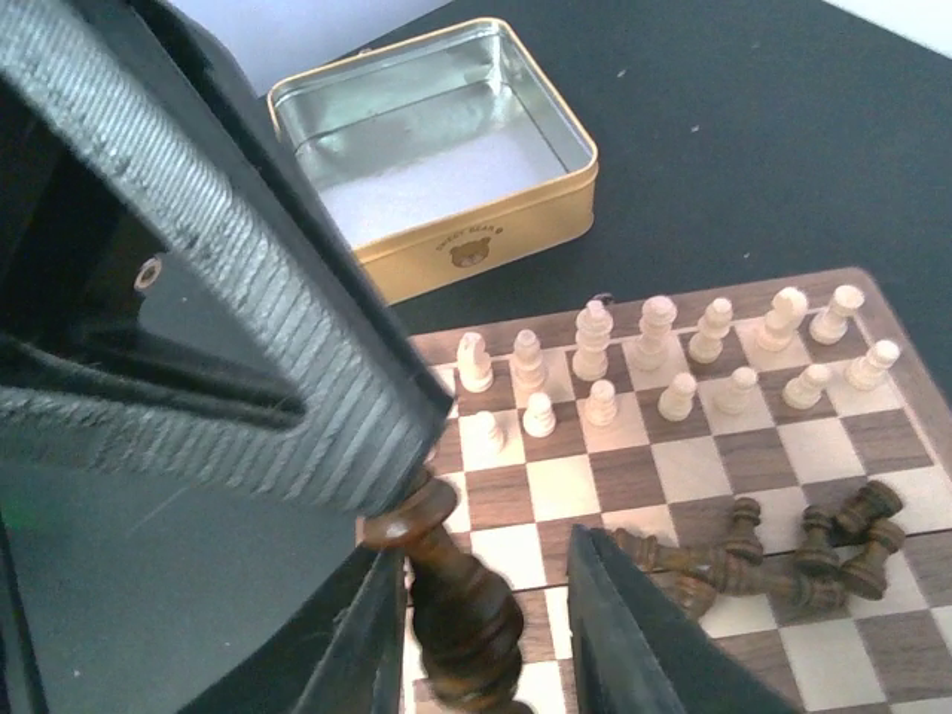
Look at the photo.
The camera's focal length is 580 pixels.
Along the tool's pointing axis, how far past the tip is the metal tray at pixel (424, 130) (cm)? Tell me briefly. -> Approximately 41.8 centimeters.
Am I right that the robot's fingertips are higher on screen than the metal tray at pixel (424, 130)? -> No.
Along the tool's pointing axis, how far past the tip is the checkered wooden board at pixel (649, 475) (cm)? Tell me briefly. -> Approximately 15.3 centimeters.
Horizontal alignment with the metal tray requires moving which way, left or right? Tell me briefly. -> From what I can see, left.
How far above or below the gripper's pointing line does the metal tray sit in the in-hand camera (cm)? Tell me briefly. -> Looks like 3.4 centimeters up.
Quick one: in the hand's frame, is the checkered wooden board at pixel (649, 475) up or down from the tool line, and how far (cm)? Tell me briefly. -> Move the gripper 9.8 centimeters down.
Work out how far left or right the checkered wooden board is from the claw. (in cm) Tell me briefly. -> 7.9 centimeters to the right, roughly.
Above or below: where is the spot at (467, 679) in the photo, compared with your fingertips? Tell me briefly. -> The spot at (467, 679) appears below the fingertips in the photo.
